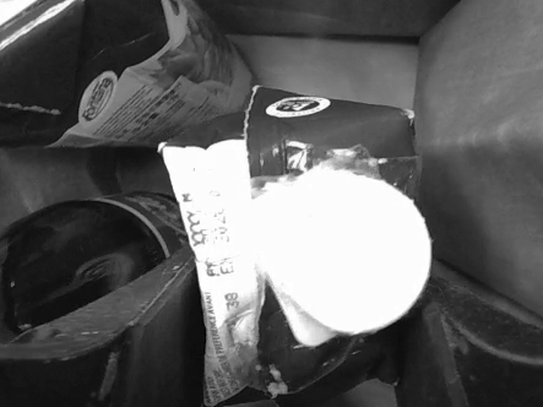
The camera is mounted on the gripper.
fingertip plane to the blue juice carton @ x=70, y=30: 3.0 cm
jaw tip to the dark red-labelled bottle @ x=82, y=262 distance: 6.9 cm
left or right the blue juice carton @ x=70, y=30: left
